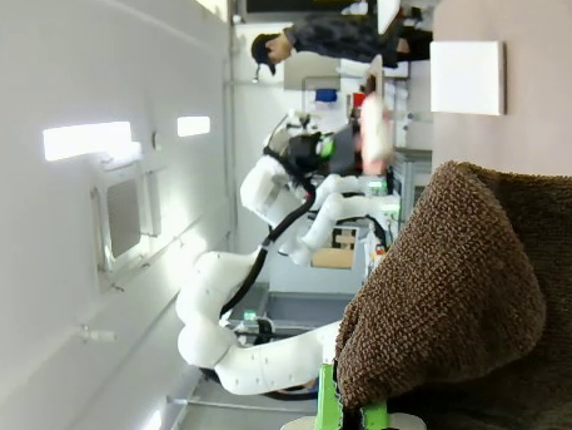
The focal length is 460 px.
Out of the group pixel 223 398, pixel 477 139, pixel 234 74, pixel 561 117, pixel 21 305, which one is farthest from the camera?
pixel 234 74

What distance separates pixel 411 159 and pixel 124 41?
220.9cm

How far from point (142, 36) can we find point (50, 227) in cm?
190.4

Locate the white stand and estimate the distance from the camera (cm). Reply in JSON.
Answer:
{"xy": [468, 77], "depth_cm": 59.4}

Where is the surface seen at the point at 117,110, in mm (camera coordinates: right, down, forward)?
(-1174, -750, 3016)

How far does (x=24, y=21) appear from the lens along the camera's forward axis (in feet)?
6.246

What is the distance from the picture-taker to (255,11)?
6.160 metres

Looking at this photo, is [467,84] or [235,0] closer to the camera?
[467,84]

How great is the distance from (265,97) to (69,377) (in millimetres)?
4664

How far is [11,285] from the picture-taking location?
1868 mm

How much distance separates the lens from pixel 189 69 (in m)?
4.613

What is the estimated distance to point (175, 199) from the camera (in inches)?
165.84

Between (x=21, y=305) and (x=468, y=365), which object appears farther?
(x=21, y=305)

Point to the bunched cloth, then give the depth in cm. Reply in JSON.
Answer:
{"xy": [506, 296], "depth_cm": 10.5}

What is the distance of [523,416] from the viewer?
12.1 centimetres

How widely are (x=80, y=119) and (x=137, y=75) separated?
3.112 ft

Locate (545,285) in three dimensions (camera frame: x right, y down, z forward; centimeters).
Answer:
(7.5, 1.8, 11.6)

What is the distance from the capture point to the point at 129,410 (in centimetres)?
298.9

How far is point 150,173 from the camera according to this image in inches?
142.38
